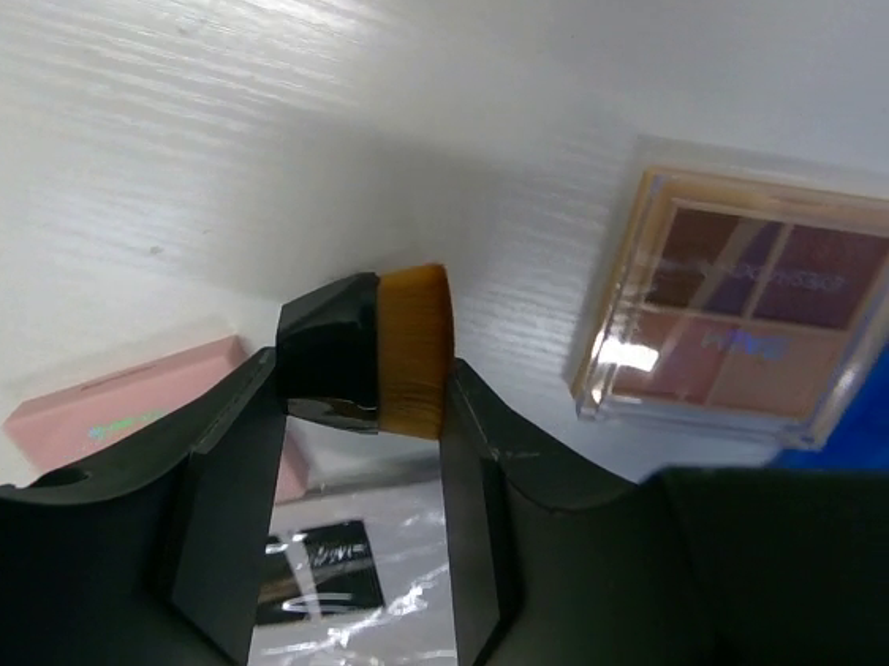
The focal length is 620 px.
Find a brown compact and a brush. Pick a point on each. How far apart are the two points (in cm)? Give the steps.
Brown compact: at (741, 299), depth ~ 14.9 cm
Brush: at (408, 347), depth ~ 13.6 cm
Difference across the image ~ 8.2 cm
Depth difference = 14.9 - 13.6 = 1.3 cm
Straight-line distance = sqrt(difference across the image**2 + depth difference**2) = sqrt(8.2**2 + 1.3**2) = 8.3 cm
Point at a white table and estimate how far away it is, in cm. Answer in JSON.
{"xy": [196, 102], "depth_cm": 14.0}
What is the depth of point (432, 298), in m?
0.14
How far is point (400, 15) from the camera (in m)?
0.13
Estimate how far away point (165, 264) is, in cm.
15.9
